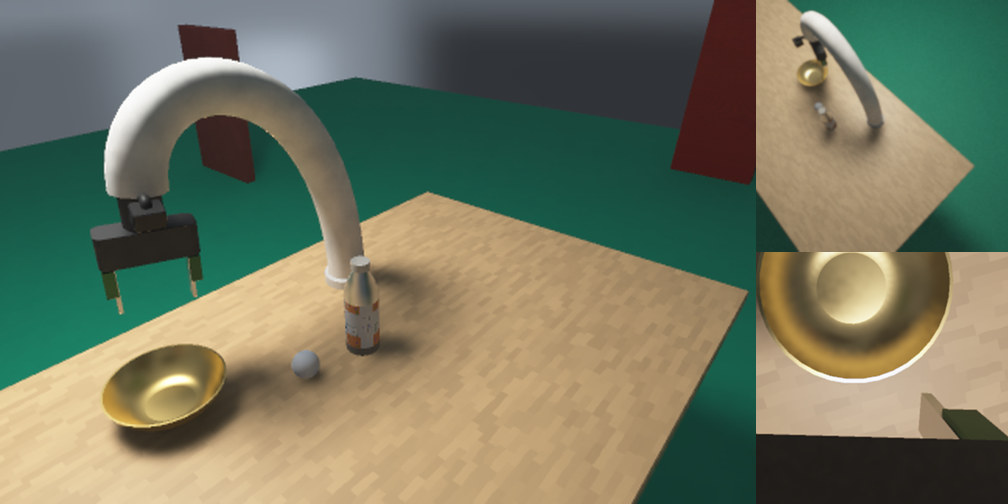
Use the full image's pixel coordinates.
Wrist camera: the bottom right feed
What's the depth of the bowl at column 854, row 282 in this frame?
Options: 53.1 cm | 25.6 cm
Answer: 25.6 cm
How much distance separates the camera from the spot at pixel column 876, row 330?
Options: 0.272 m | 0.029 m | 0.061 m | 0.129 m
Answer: 0.272 m
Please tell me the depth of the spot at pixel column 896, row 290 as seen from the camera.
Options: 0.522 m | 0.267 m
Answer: 0.267 m
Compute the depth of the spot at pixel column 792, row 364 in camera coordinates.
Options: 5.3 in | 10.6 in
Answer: 10.6 in
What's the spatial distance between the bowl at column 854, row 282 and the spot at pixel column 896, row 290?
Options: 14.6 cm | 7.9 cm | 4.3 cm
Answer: 4.3 cm
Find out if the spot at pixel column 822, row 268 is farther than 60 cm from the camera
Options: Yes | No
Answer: No
